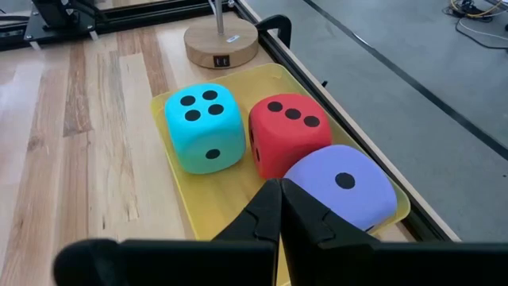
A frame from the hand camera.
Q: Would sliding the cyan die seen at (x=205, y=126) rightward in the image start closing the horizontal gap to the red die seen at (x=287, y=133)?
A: yes
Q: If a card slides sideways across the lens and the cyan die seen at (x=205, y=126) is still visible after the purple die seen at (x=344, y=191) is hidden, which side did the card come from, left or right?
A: right
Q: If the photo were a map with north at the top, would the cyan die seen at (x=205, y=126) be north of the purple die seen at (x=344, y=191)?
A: yes
